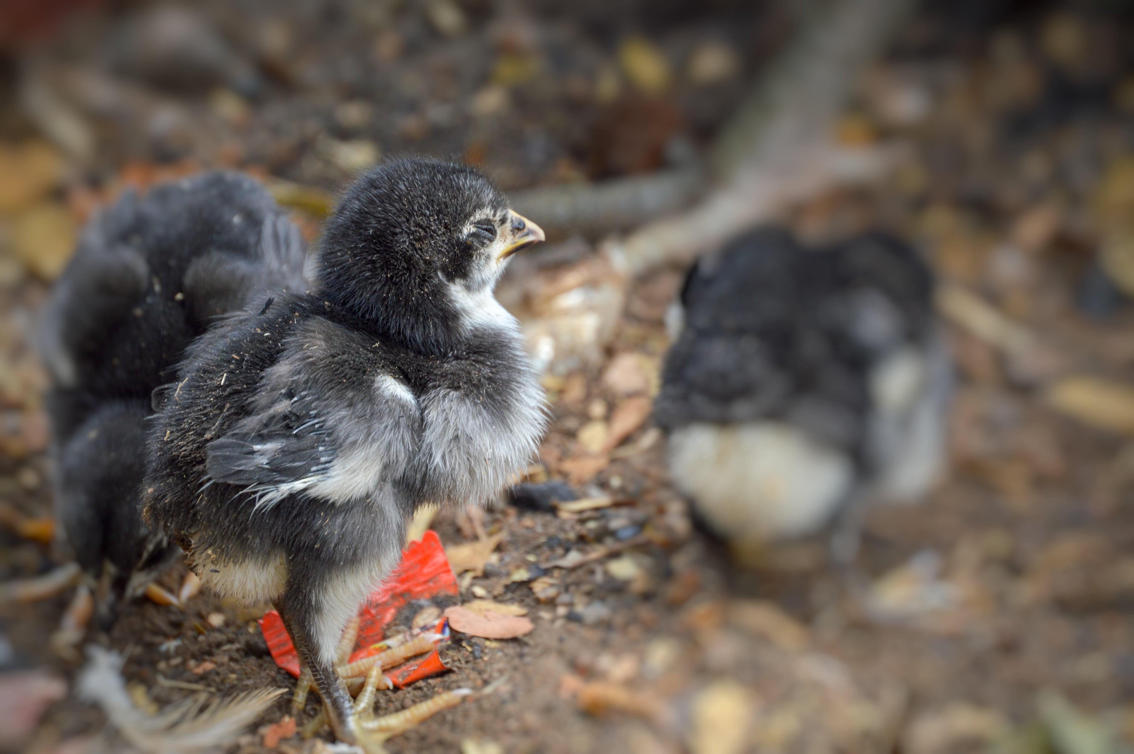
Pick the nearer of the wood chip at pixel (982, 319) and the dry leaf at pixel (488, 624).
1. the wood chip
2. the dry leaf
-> 2.
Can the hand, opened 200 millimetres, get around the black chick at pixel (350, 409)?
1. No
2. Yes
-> 2.
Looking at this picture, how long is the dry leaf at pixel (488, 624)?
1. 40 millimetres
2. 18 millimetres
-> 2.
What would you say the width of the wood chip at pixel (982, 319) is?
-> 10 millimetres
